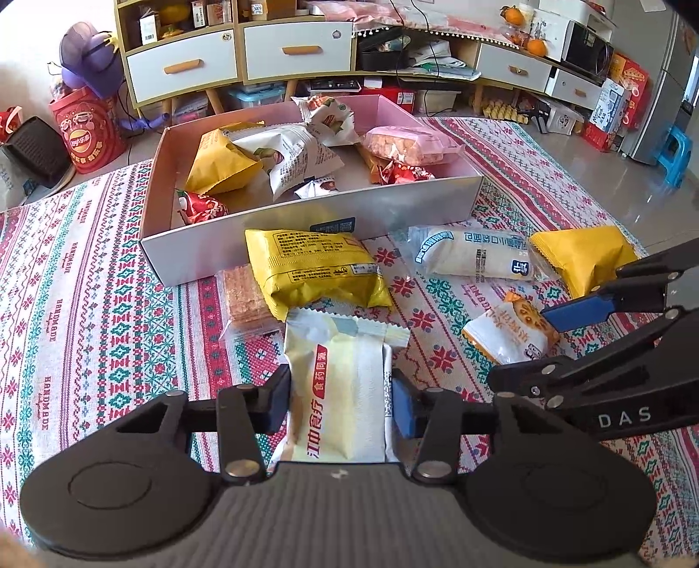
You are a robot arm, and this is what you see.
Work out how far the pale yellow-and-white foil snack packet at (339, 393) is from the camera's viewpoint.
Estimated at 145 millimetres.
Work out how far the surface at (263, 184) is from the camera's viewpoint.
Estimated at 282 millimetres.
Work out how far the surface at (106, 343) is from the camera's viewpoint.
Estimated at 180 millimetres.
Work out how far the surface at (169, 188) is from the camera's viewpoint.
Estimated at 262 millimetres.
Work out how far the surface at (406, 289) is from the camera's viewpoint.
Estimated at 212 millimetres.
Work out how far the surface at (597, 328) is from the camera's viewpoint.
Estimated at 195 millimetres.
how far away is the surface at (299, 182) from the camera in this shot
Its depth is about 267 millimetres.
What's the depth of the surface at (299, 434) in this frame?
About 135 millimetres.
